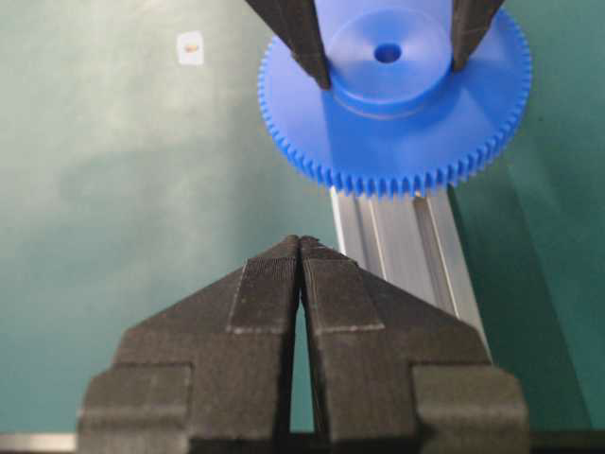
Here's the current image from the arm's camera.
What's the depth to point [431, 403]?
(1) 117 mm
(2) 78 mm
2
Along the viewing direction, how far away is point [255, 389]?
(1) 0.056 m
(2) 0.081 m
2
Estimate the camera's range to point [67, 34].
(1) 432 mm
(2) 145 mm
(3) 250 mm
1
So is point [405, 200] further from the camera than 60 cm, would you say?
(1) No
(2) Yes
1
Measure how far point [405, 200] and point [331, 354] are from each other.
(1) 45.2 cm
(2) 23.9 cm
2
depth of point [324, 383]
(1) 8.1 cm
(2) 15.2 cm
1
